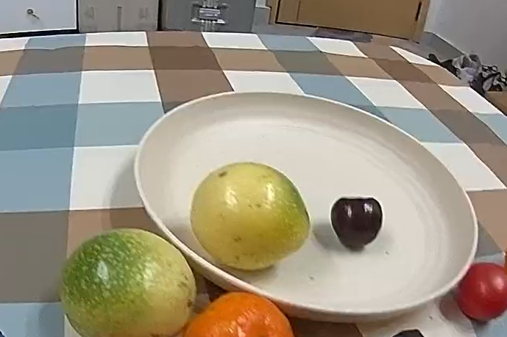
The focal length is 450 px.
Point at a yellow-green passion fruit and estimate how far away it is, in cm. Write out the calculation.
Location: (250, 216)
Edges: (218, 169), (277, 263)
Size in the image = √((277 − 218)² + (263 − 169)²) = 111 px
True size ≈ 4.9 cm
Distance = focal length × true size ÷ size in the image = 450 × 4.9 ÷ 111 = 19.9 cm
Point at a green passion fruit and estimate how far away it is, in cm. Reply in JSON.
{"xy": [127, 290], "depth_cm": 15.1}
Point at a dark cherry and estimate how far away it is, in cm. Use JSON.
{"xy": [357, 222], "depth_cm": 21.9}
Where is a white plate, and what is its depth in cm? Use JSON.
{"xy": [392, 158], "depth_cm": 29.6}
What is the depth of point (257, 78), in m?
0.411
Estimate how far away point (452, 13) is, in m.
2.019
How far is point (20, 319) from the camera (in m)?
0.186
